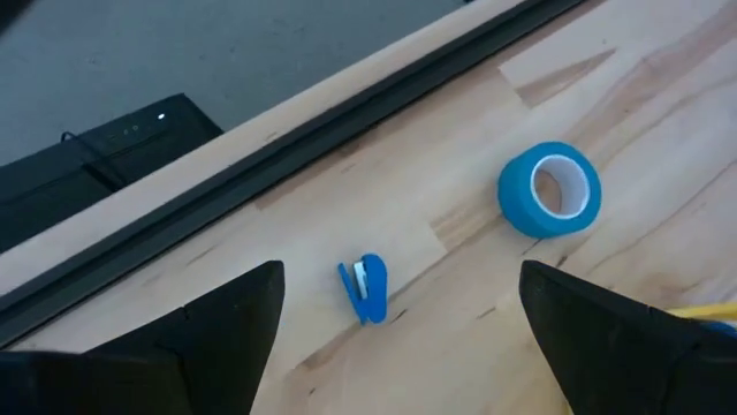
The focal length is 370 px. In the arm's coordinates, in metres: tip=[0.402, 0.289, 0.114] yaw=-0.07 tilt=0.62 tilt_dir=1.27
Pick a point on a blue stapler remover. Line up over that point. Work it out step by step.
Blue stapler remover: at (364, 284)
Spot straight below the gripper: (359, 291)
Offset right in the picture ≈ 0.003 m
Offset up in the picture ≈ 0.004 m
Picture right, in the arm's axes = (cos(yaw), sin(yaw)) = (cos(-0.07), sin(-0.07)) = (0.998, -0.070)
Picture up, in the arm's axes = (-sin(yaw), cos(yaw)) = (0.070, 0.998)
Move = offset right × picture right + offset up × picture up = 0.003 × (0.998, -0.070) + 0.004 × (0.070, 0.998) = (0.003, 0.004) m
Target = tip + move = (0.402, 0.289) + (0.003, 0.004) = (0.405, 0.293) m
Length of the move = √(0.003² + 0.004²) = 0.005 m
Lined up before moving (within 0.02 m)? 0.005 < 0.02, so yes
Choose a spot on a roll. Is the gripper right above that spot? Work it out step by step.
Roll: at (551, 157)
Spot straight below the gripper: (359, 291)
Offset right in the picture ≈ 0.122 m
Offset up in the picture ≈ 0.084 m
Picture right, in the arm's axes = (cos(yaw), sin(yaw)) = (cos(-0.07), sin(-0.07)) = (0.998, -0.070)
Picture up, in the arm's axes = (-sin(yaw), cos(yaw)) = (0.070, 0.998)
Move = offset right × picture right + offset up × picture up = 0.122 × (0.998, -0.070) + 0.084 × (0.070, 0.998) = (0.128, 0.075) m
Target = tip + move = (0.402, 0.289) + (0.128, 0.075) = (0.530, 0.364) m
Length of the move = √(0.128² + 0.075²) = 0.148 m
Lined up (within 0.02 m)? 0.148 ≥ 0.02, so no
